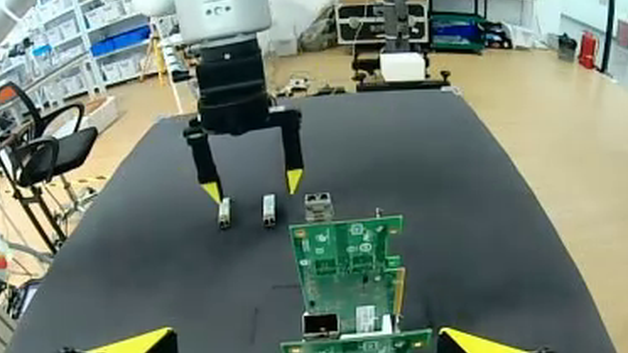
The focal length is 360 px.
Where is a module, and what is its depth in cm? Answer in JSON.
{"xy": [348, 272], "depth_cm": 22.8}
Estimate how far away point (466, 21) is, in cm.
319.7
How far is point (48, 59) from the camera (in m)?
2.39
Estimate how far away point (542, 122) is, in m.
2.07
